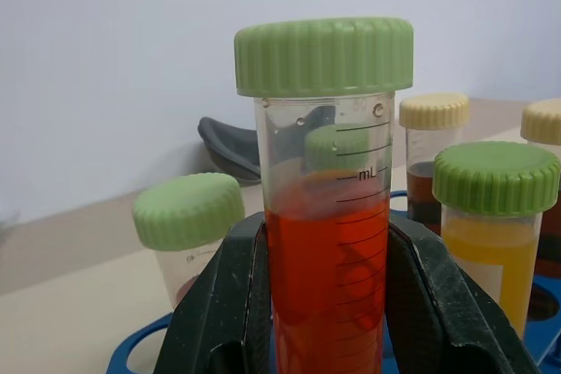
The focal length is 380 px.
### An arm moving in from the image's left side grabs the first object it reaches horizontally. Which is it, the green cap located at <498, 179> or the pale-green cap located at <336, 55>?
the pale-green cap

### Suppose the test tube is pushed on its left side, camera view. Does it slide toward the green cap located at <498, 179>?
yes

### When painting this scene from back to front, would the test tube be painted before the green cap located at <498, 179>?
no

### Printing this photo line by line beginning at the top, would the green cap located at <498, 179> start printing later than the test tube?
yes

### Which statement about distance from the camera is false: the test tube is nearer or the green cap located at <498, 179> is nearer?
the green cap is nearer

